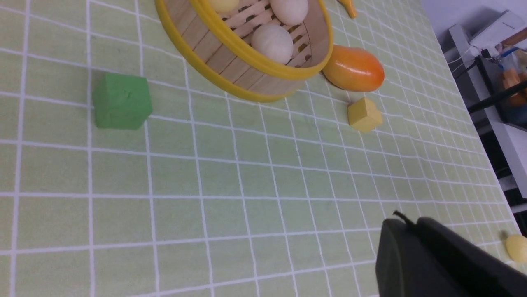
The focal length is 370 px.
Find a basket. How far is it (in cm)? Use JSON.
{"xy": [209, 35], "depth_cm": 37.7}
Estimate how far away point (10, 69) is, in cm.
29.5
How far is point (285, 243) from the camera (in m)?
0.41
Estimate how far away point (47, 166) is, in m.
0.28
